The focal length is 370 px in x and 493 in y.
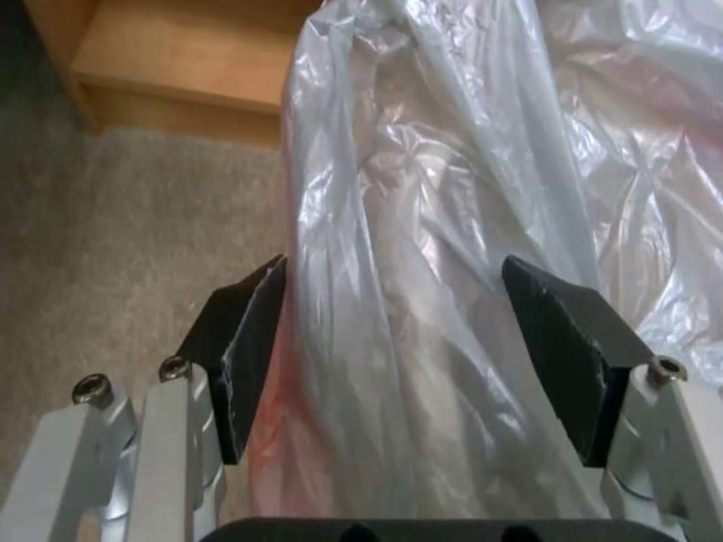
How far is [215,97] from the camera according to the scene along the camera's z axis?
0.38 meters

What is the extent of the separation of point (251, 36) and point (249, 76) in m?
0.05

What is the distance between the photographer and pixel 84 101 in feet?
1.25

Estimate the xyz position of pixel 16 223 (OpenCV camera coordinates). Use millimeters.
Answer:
(-343, -34, 362)

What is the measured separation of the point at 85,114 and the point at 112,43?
0.07 m

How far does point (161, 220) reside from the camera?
0.39 m

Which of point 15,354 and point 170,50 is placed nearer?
point 15,354

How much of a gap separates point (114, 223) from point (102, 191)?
0.03 meters

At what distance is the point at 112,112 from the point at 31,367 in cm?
21.0

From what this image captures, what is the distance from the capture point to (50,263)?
1.167ft

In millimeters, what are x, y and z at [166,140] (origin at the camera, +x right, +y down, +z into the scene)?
(-221, -110, 416)

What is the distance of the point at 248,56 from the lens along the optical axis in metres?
0.40

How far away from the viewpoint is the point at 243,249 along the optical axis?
39.3cm

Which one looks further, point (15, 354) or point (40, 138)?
point (40, 138)

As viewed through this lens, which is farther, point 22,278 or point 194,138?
point 194,138

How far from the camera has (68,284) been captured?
13.89 inches

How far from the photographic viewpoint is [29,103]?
40.4 centimetres

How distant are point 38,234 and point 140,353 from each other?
5.66 inches

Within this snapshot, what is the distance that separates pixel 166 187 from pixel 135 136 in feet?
0.20

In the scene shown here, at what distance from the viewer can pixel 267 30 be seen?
41.8cm

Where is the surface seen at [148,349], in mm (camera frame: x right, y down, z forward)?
(-201, 58, 347)
